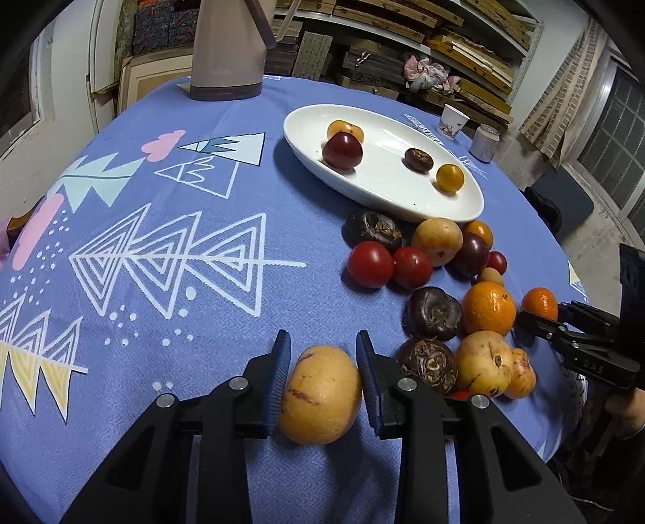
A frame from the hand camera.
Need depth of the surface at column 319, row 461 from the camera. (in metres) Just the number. 0.098
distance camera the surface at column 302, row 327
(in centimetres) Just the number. 14.3
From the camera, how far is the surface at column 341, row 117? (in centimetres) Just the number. 31.4
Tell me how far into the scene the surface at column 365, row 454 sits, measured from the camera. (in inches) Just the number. 4.1
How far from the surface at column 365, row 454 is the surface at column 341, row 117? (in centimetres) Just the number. 38.8
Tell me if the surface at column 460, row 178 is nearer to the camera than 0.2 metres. No.
